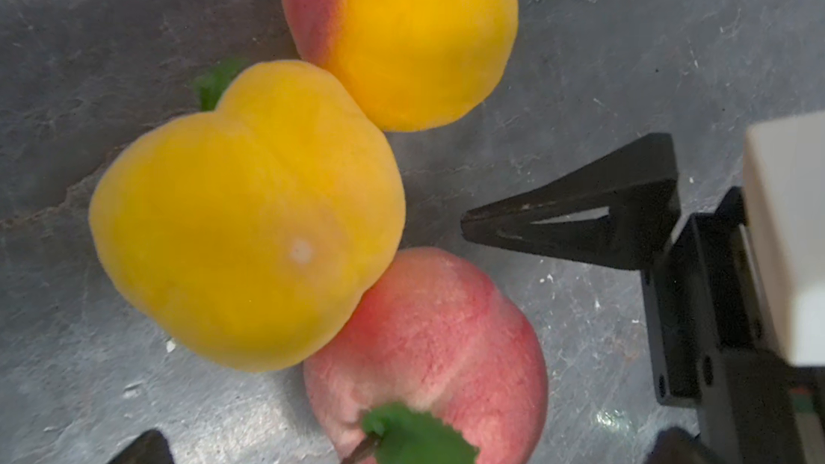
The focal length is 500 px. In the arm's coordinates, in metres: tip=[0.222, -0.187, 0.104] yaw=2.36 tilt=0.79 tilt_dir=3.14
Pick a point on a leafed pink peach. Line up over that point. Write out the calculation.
Leafed pink peach: at (427, 380)
Going straight down, the gripper lands at: (246, 335)
Error right in the image ≈ 0.028 m
Error up in the image ≈ -0.002 m
Image right, in the arm's axes = (cos(yaw), sin(yaw)) = (cos(2.36), sin(2.36)) = (-0.710, 0.704)
Image up, in the arm's axes = (-sin(yaw), cos(yaw)) = (-0.704, -0.710)
Move = error right * image right + error up * image up = 0.028 * (-0.710, 0.704) + (-0.002) * (-0.704, -0.710) = (-0.018, 0.021) m
Target = tip + move = (0.222, -0.187) + (-0.018, 0.021) = (0.204, -0.166) m
Distance to move = sqrt((-0.018)^2 + 0.021^2) = 0.028 m
Already lined up (within 0.02 m)? 0.028 >= 0.02, so no
